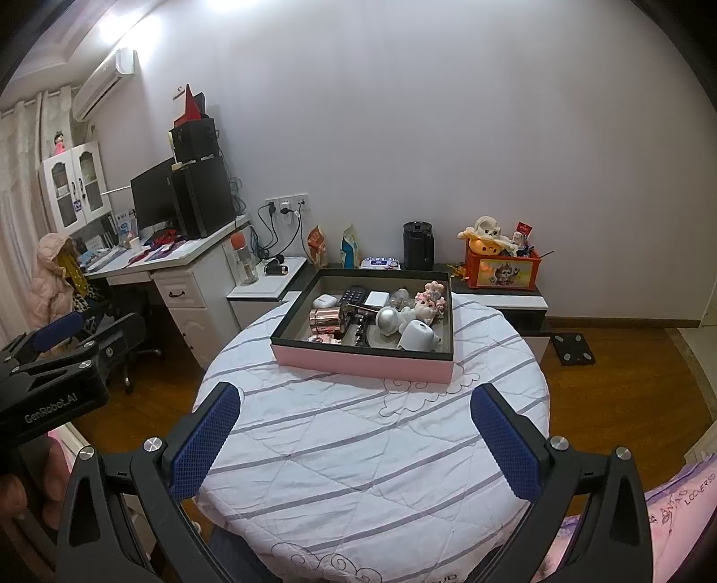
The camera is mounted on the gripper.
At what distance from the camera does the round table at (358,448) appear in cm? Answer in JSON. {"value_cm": 31.1}
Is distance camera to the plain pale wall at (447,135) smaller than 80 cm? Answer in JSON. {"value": false}
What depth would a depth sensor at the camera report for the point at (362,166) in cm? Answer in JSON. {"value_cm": 116.0}
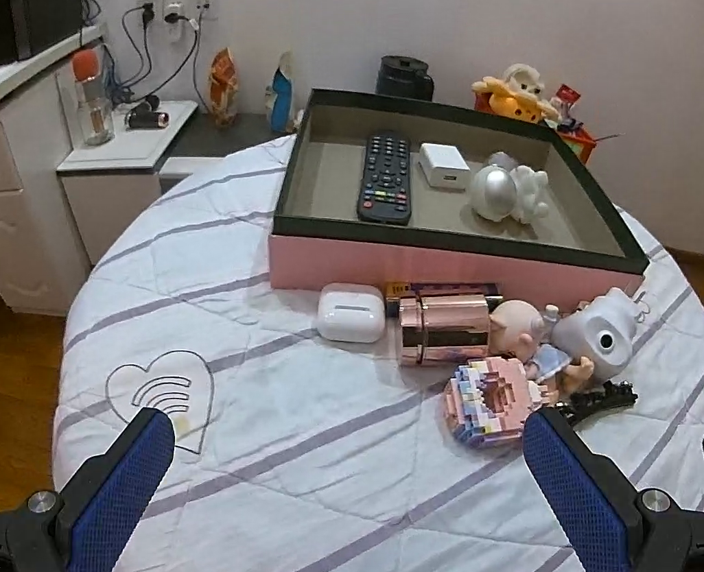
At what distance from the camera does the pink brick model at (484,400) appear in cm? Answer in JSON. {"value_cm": 22.4}
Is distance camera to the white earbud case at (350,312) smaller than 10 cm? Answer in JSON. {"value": false}
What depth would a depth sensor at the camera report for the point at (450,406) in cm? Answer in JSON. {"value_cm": 22.3}
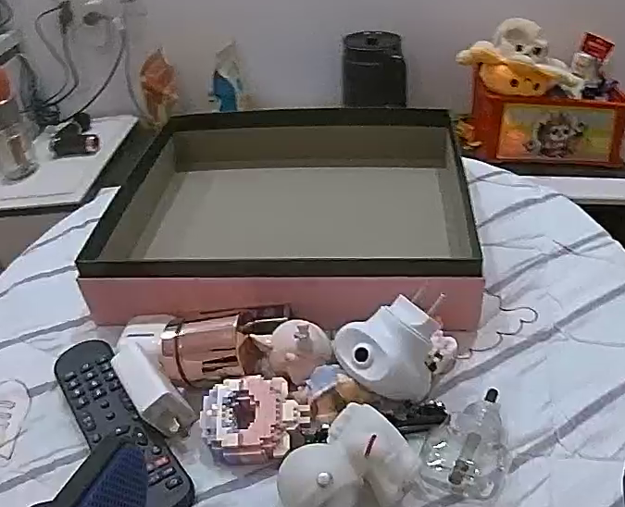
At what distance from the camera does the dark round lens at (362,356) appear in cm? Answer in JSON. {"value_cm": 31.0}
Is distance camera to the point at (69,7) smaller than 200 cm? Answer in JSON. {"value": true}
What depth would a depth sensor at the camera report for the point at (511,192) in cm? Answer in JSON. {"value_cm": 50.2}
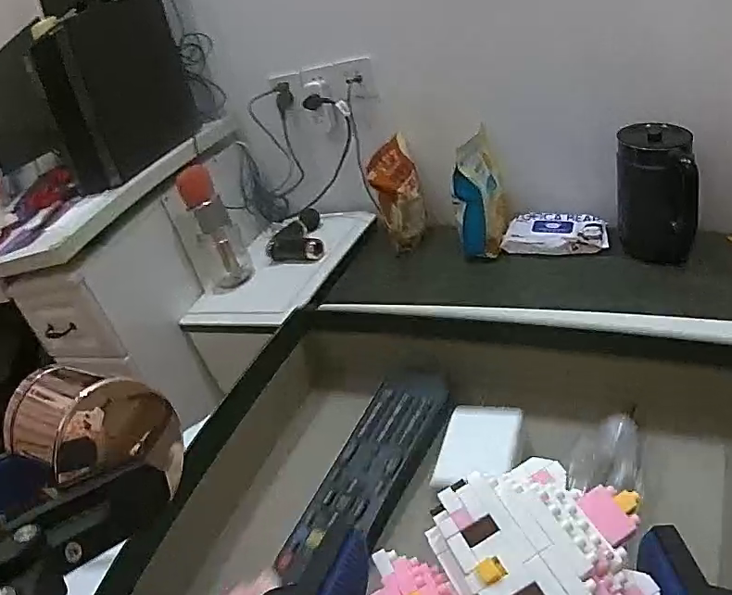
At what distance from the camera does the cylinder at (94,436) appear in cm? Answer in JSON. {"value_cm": 14.1}
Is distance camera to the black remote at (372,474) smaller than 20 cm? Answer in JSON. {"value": false}
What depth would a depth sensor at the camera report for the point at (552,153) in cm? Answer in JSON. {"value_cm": 102.7}
